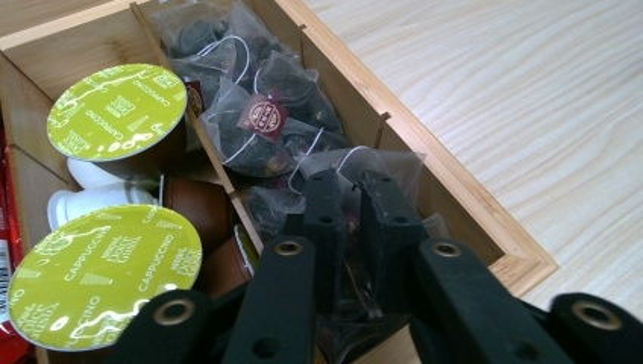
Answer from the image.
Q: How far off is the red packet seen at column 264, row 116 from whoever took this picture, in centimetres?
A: 15.8 cm
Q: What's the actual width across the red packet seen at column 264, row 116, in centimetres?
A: 1.9 cm
